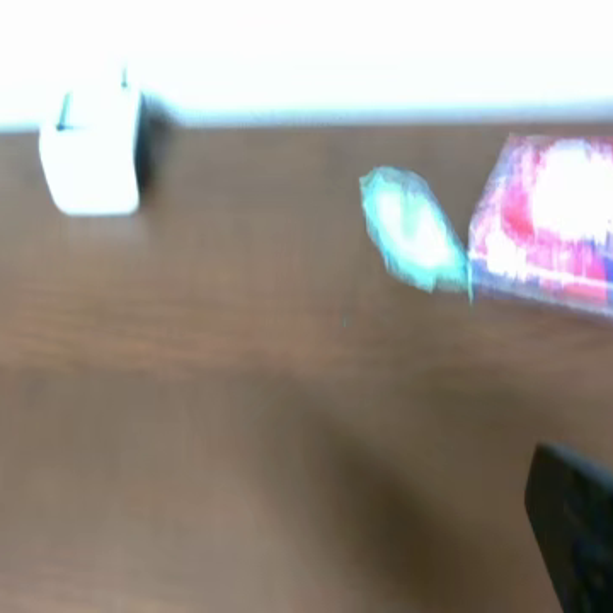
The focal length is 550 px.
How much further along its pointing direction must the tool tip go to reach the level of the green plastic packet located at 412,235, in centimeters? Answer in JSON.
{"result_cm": 34.3}
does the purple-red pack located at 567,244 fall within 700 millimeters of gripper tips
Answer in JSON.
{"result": true}
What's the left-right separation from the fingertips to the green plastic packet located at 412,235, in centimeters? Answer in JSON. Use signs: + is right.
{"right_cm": 13.9}
